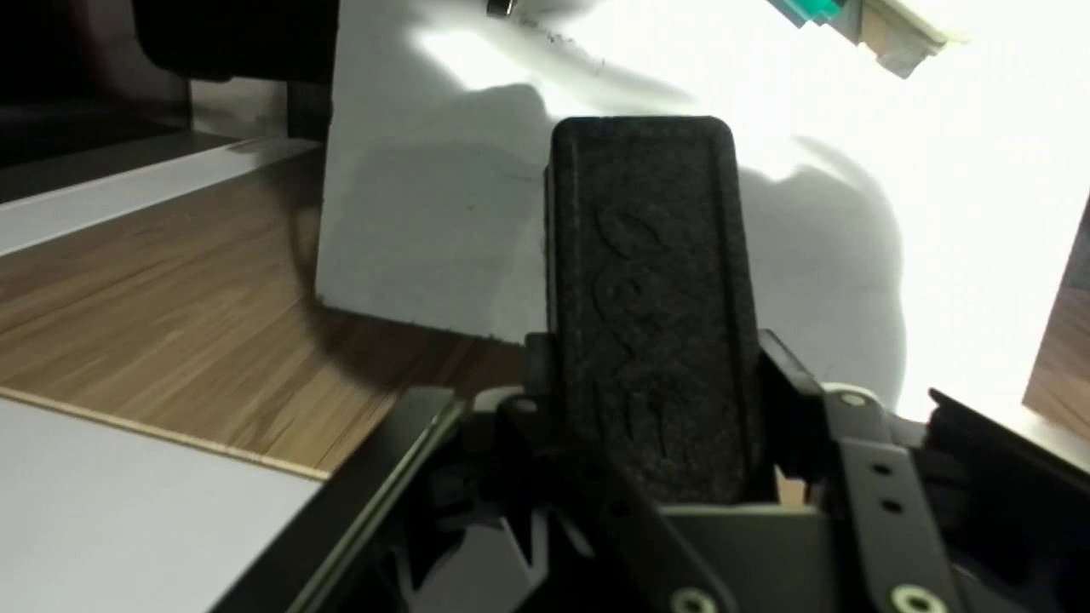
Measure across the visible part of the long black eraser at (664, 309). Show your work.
Real size ≈ 5.1 cm
Endpoints: (548, 321), (752, 301)
Size in pixels = √((752 − 548)² + (321 − 301)²) = 205 px
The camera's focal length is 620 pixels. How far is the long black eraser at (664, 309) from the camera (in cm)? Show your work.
Distance from the camera = focal length × real size ÷ size in pixels = 620 × 5.1 ÷ 205 = 15.4 cm
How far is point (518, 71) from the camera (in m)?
0.258
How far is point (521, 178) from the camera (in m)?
0.266
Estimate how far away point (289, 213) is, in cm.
87.4
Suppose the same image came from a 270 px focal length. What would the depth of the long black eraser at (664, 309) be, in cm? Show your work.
Distance from the camera = focal length × real size ÷ size in pixels = 270 × 5.1 ÷ 205 = 6.7 cm
